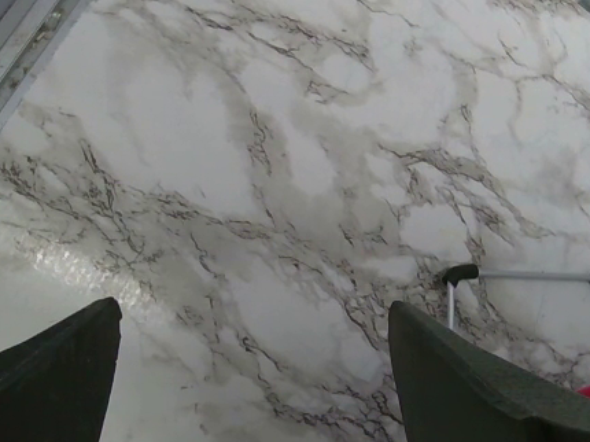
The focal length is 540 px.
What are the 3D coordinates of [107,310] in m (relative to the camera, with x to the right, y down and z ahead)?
(-0.048, 0.023, 0.136)

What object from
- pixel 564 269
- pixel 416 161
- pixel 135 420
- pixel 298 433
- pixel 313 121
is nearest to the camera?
pixel 135 420

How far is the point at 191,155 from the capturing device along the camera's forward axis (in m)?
0.320

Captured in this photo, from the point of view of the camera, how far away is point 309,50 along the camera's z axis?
0.361m

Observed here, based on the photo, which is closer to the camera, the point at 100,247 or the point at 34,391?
the point at 34,391

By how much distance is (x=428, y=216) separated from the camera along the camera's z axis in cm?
37.4

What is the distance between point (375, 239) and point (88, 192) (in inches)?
7.08

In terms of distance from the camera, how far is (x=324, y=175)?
35.0 centimetres

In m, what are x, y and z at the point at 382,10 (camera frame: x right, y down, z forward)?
(0.061, -0.149, 0.388)

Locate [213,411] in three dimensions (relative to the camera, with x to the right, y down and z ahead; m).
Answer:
(-0.047, 0.108, 0.300)

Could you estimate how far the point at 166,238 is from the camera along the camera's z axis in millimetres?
306

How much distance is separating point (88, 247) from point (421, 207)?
218mm

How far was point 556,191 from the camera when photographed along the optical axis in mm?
420

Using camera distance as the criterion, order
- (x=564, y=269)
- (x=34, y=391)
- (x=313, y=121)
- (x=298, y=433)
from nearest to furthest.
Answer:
(x=34, y=391)
(x=298, y=433)
(x=313, y=121)
(x=564, y=269)

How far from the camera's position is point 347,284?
0.343 metres

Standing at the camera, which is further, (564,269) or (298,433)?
(564,269)

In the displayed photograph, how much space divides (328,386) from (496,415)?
0.261m

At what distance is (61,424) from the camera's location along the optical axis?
0.104 metres

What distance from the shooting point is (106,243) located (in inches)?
11.56

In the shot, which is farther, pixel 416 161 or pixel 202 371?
pixel 416 161

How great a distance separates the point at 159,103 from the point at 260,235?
0.098m

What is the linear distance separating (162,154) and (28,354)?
22.5cm

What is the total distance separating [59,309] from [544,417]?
263 mm
